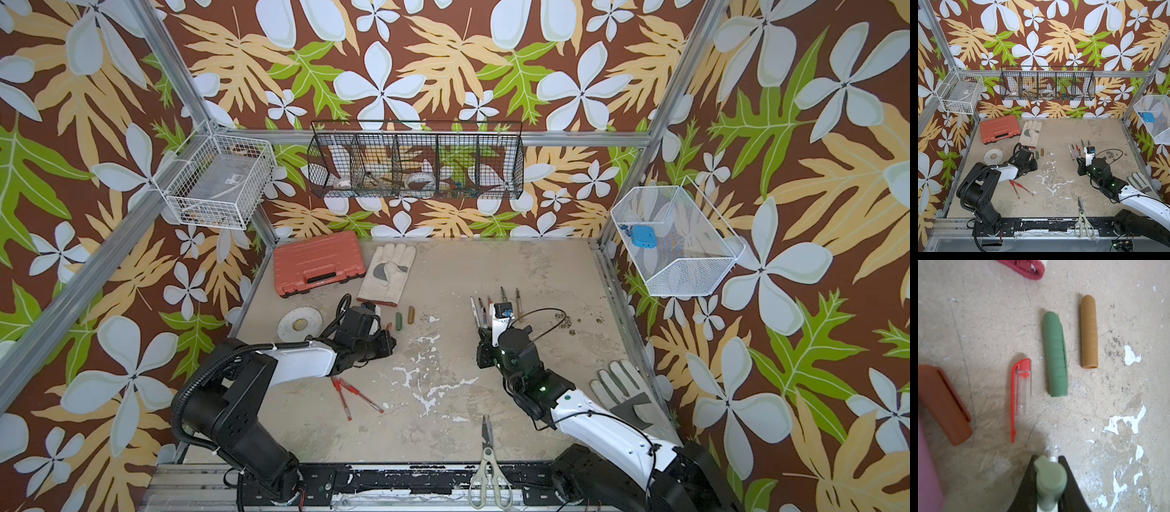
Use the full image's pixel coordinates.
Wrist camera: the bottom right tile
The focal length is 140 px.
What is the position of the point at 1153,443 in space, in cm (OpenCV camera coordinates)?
(12.7, 6.3, 16.0)

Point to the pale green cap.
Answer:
(1051,480)

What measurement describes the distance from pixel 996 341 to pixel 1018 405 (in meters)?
0.042

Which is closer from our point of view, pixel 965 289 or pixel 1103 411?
pixel 965 289

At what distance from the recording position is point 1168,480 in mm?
169

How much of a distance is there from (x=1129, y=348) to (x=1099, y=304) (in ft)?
0.183

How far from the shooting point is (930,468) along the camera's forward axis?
69 millimetres

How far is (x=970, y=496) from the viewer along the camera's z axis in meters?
0.082

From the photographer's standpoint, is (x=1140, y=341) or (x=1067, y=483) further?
(x=1140, y=341)

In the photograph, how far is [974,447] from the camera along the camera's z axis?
3.31 inches

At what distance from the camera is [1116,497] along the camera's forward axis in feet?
0.427

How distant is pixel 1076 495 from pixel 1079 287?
0.479 feet

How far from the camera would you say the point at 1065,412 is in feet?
0.367

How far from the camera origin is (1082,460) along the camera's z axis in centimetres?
11.7

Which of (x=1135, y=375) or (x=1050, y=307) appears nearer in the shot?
(x=1050, y=307)

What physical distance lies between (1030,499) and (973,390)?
0.203ft

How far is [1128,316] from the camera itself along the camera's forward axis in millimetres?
155

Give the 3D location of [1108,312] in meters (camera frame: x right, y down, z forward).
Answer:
(0.066, -0.070, 0.141)
